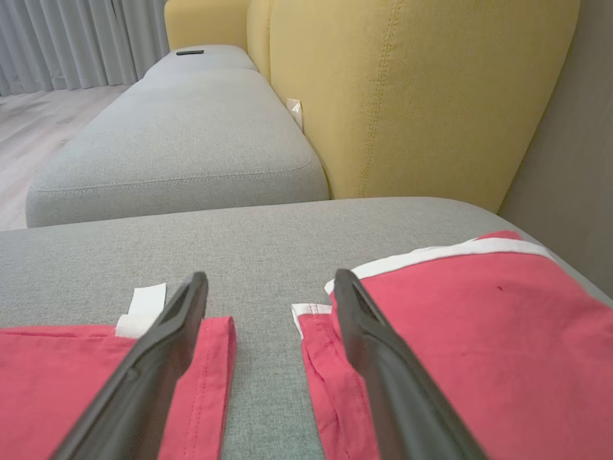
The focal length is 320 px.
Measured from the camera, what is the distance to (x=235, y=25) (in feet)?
7.878

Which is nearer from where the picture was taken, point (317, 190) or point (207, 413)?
point (207, 413)

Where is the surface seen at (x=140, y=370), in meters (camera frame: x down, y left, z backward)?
(0.031, 0.037, -0.064)

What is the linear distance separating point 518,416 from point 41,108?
340.1cm

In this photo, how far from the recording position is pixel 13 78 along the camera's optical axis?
113.67 inches

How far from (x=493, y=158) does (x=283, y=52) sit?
81.1 centimetres

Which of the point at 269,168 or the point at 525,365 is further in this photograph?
the point at 269,168

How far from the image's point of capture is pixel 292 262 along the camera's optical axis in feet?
0.925

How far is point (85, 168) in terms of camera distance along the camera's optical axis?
20.58 inches

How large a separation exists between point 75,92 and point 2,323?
3.638 meters

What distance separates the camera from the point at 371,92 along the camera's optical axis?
0.491 meters

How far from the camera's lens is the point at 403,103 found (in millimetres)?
483

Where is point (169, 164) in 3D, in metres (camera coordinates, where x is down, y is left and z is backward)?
(-0.118, 0.244, -0.546)

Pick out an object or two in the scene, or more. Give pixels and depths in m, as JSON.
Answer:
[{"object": "yellow backrest", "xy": [400, 96], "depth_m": 0.478}]

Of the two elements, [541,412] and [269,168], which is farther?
[269,168]

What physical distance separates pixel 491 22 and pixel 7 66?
166.82 inches

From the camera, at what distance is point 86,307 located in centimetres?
21.6

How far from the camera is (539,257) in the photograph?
0.745ft
